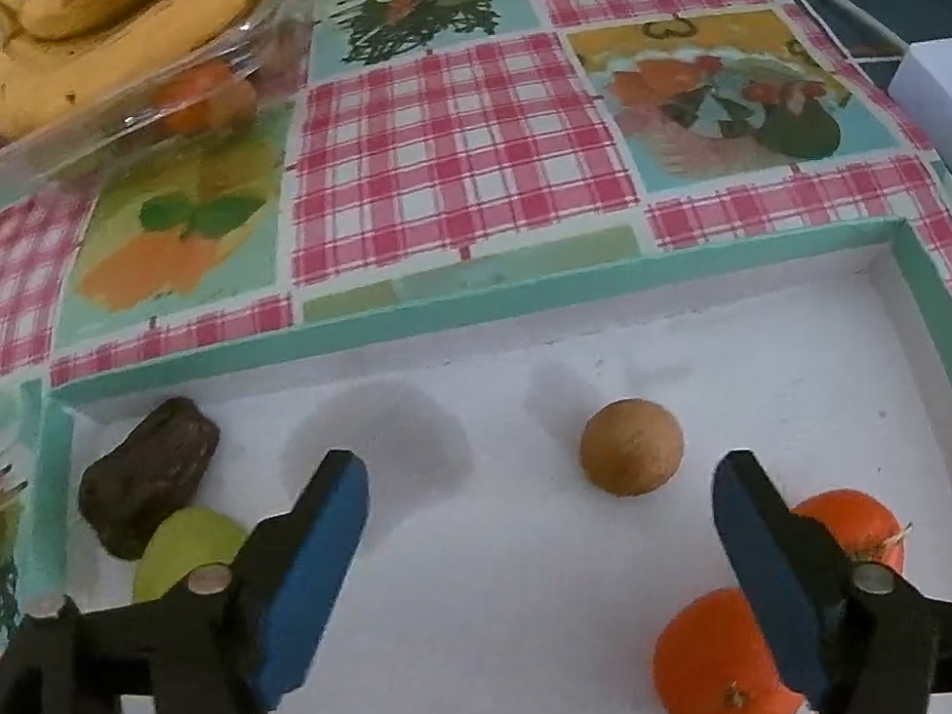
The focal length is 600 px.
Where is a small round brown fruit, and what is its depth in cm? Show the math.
Position in the image: (633, 442)
Endpoints: (579, 447), (683, 447)
Apparent span = 683 - 579 = 104 px
True span ≈ 2.7 cm
Distance = focal length * true span / apparent span = 600 * 2.7 / 104 = 15.6 cm
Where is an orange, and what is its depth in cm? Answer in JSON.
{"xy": [714, 675], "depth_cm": 10.7}
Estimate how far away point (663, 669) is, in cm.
11.7
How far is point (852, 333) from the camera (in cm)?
17.3
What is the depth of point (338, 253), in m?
0.200
